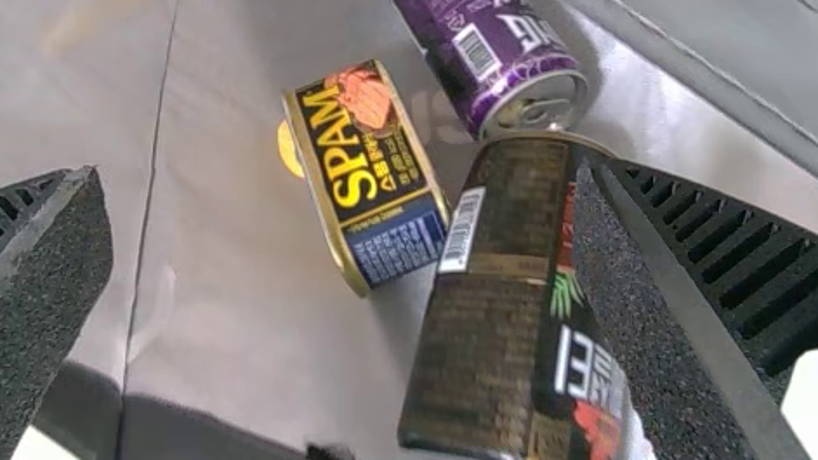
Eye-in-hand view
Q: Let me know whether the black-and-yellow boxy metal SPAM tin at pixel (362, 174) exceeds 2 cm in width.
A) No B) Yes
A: B
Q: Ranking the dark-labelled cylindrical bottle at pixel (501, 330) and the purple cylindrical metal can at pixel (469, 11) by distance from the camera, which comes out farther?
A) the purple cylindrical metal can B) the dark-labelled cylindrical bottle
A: A
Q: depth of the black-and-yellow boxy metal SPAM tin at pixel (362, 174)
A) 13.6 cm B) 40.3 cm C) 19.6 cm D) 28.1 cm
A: D
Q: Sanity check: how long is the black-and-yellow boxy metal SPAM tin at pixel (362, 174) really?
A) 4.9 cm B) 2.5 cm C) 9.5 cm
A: C
